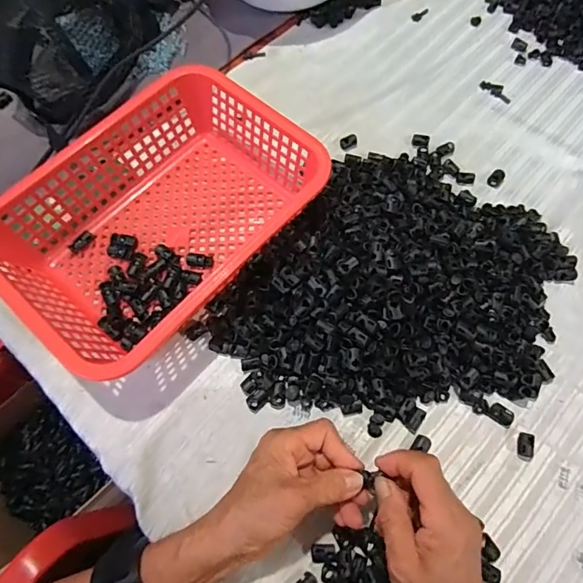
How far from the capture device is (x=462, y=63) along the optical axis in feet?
1.875

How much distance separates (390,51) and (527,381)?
1.490ft

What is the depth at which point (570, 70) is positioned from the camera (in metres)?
0.553

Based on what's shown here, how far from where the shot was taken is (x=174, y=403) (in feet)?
1.396

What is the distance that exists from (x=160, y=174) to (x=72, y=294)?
167 millimetres

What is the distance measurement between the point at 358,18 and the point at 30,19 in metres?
0.412

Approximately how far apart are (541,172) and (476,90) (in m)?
0.141

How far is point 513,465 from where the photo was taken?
0.383 meters

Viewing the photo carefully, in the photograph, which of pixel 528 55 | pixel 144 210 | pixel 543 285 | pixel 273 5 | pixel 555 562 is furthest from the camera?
pixel 273 5

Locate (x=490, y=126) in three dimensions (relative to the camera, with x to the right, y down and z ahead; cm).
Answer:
(23.9, -19.8, 52.3)

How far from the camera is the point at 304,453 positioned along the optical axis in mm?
334

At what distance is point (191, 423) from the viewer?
1.374ft

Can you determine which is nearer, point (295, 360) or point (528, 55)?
point (295, 360)

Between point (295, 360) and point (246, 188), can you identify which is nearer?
point (295, 360)

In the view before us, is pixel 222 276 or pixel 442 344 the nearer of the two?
pixel 442 344

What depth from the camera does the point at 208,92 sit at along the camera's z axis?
49.4 cm

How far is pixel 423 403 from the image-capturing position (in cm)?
40.7

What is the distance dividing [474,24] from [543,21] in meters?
0.088

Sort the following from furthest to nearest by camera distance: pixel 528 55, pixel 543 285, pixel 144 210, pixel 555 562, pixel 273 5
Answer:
pixel 273 5, pixel 528 55, pixel 144 210, pixel 543 285, pixel 555 562

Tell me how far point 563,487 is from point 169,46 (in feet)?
2.234

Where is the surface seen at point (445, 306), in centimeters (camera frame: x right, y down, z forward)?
(13.8, 1.3, 39.4)

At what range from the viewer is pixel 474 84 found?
1.822 feet

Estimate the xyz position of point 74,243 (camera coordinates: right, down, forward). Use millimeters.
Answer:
(-230, -52, 488)
